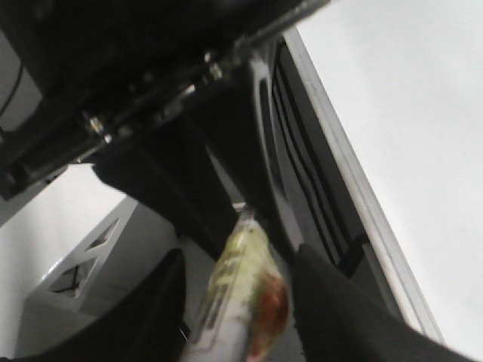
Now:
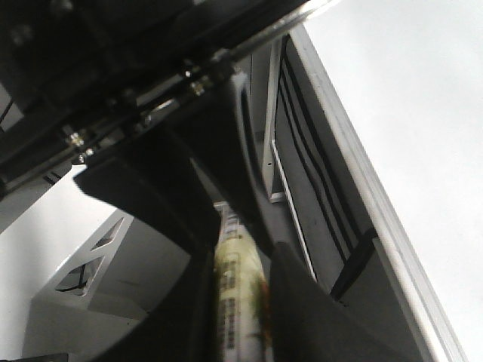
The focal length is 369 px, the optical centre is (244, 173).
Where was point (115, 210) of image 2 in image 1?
[113, 209]
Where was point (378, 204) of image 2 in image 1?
[369, 210]
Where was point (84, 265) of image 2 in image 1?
[77, 266]
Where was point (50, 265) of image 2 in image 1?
[44, 264]
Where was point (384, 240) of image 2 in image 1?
[375, 245]
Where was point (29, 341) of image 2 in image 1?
[21, 341]
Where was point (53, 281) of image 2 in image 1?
[47, 281]
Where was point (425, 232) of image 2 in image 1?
[413, 237]
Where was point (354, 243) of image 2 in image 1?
[344, 248]
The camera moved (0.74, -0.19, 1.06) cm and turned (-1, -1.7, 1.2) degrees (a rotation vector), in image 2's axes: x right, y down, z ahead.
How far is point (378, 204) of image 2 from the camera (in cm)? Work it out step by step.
In image 1: (369, 210)
Lens distortion: small
Without the rotation = (369, 210) rotated by (1, 1.7, -1.2) degrees = (382, 201)
Parallax in x = 382 - 378 = 4 px, too small to triangulate
Depth: about 30.2 cm
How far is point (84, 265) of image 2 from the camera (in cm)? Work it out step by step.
In image 1: (77, 266)
Lens distortion: small
Without the rotation = (77, 266) rotated by (1, 1.7, -1.2) degrees = (93, 261)
Parallax in x = 93 - 84 = 9 px, too small to triangulate
Depth: about 50.5 cm
